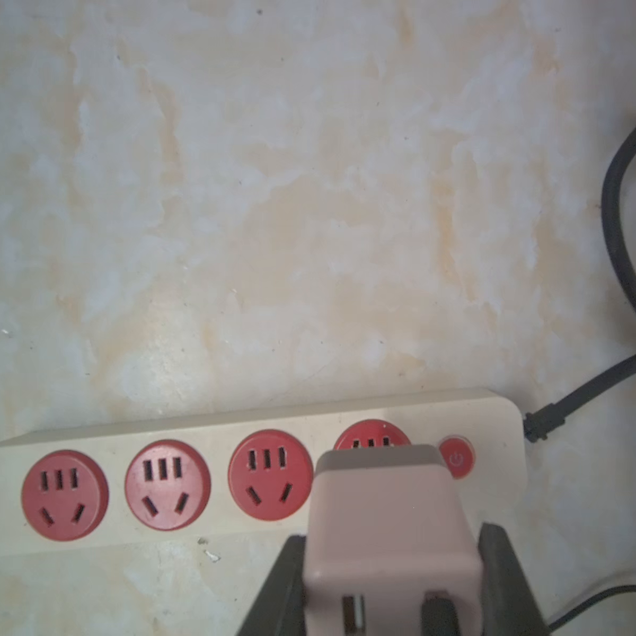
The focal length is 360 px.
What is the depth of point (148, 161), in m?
0.190
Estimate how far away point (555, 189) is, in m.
0.184
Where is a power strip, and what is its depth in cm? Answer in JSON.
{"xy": [454, 420], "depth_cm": 16.2}
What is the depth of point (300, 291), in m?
0.187
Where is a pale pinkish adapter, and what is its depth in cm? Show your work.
Pixel: (390, 548)
Edge pixels: (307, 540), (474, 540)
Span in pixels = 474 - 307 = 167 px
True span: about 3.6 cm
Depth = focal length * true span / span in pixels = 360 * 3.6 / 167 = 7.8 cm
